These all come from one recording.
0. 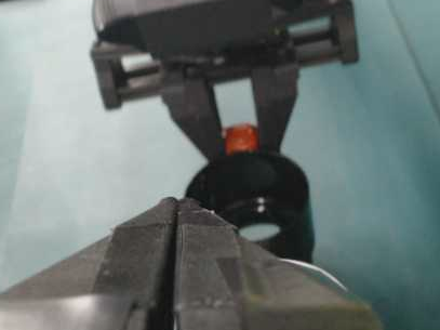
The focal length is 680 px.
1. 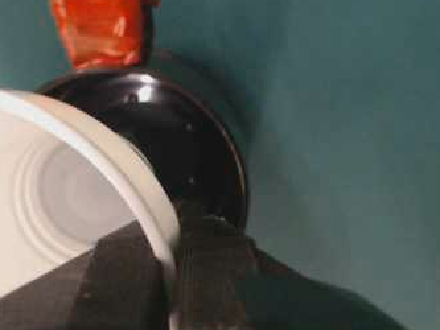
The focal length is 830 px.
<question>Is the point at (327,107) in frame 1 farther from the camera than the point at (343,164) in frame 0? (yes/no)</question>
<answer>no</answer>
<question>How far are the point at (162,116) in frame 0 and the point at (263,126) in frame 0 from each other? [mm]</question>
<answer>~202 mm</answer>
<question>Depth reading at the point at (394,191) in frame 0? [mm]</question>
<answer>~467 mm</answer>
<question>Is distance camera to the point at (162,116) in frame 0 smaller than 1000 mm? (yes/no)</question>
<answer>yes</answer>
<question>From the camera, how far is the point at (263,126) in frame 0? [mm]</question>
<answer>~393 mm</answer>
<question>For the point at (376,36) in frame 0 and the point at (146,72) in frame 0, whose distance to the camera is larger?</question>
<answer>the point at (376,36) in frame 0</answer>
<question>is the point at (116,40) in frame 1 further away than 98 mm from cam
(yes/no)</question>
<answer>yes</answer>
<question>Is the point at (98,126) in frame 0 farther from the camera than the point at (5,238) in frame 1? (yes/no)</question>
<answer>yes</answer>
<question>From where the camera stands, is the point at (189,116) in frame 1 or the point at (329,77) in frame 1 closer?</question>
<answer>the point at (189,116) in frame 1</answer>
